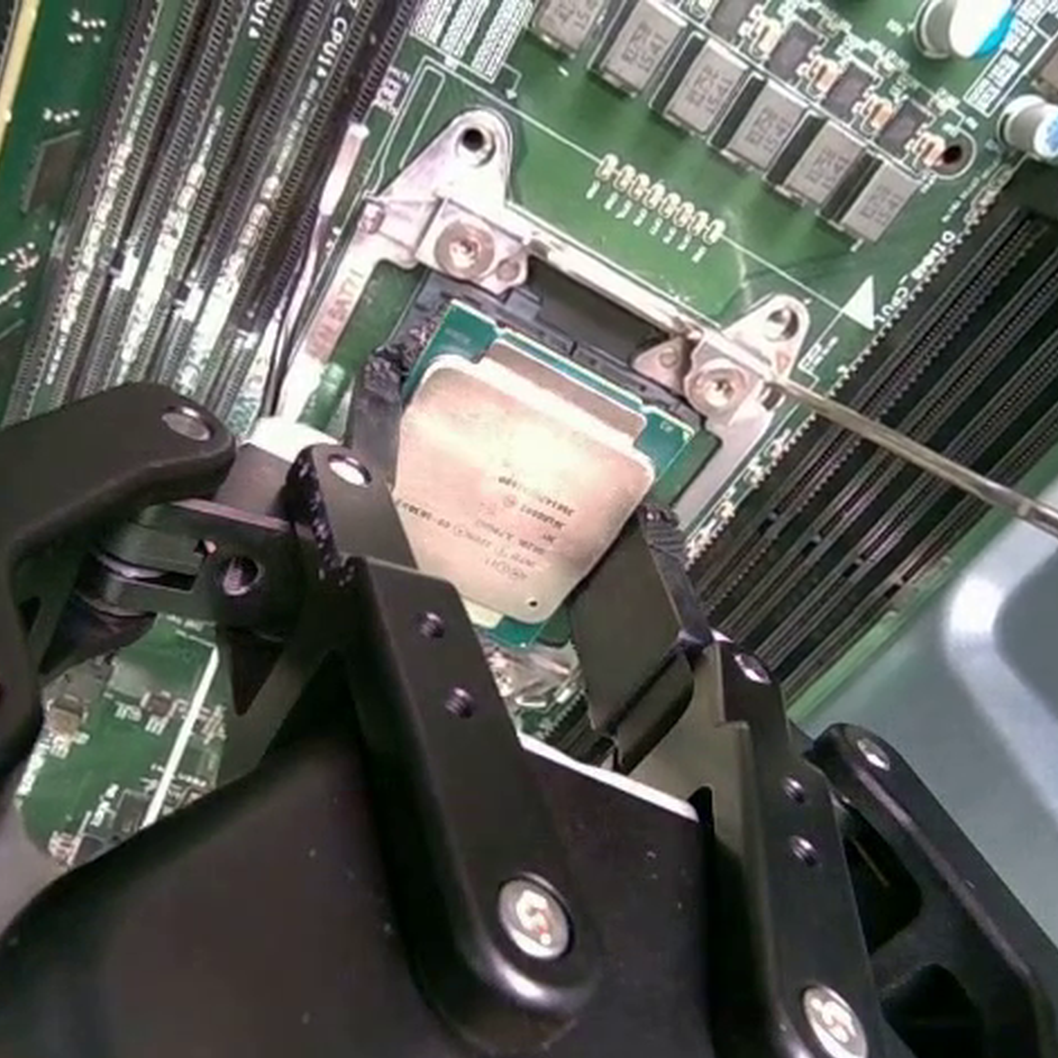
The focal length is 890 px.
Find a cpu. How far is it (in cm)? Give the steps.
Position in the image: (524, 463)
Opposite edges: (401, 416), (619, 533)
Apparent span = √((619 − 401)² + (533 − 416)²) = 247 px
Actual span ≈ 4.2 cm
Depth = focal length × actual span / apparent span = 890 × 4.2 / 247 = 15.1 cm
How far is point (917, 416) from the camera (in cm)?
14.9
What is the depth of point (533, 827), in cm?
7.0
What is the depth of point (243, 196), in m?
0.13
